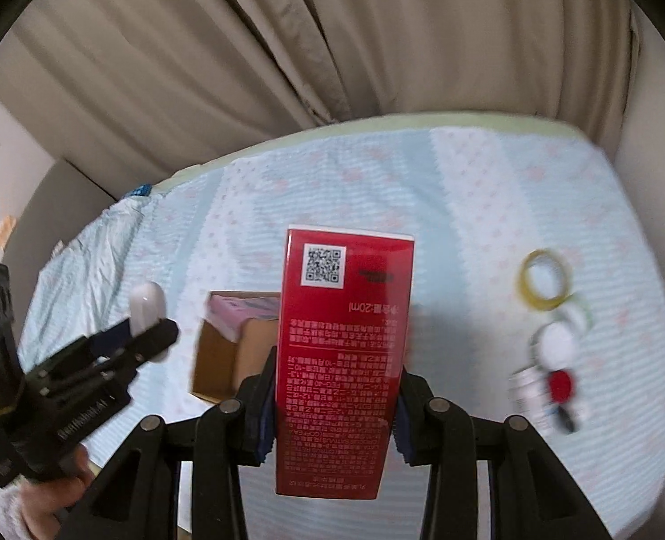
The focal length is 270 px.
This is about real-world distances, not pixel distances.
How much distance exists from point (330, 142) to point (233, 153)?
352 millimetres

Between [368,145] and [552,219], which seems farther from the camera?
[368,145]

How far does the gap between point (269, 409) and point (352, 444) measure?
0.032m

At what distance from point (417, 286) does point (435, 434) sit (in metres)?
0.355

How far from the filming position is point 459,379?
32.5cm

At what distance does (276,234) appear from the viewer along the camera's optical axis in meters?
0.536

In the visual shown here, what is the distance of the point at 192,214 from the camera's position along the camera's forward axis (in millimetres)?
672

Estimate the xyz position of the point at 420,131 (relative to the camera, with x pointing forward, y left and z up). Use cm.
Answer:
(54.2, -19.7, 31.5)

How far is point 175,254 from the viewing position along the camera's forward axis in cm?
62.2

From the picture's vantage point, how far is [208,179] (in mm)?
723

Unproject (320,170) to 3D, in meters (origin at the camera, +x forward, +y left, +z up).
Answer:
(0.577, 0.027, 0.219)

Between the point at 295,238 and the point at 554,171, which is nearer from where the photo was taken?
the point at 295,238

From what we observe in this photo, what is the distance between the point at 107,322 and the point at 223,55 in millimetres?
829

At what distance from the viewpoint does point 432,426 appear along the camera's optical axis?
0.068 meters

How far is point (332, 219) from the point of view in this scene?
1.670ft

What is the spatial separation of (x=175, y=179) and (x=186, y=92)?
0.339m

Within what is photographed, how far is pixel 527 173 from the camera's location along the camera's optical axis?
0.419 meters

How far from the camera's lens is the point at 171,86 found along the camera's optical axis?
1.836 feet

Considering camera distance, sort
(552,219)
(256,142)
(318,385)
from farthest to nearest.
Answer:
(256,142) → (552,219) → (318,385)

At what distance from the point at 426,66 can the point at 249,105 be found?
0.490 m

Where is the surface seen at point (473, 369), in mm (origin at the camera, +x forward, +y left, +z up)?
(324, -195, -135)

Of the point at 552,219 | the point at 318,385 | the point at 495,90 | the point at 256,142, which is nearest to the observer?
the point at 318,385

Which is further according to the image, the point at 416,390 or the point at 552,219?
the point at 552,219
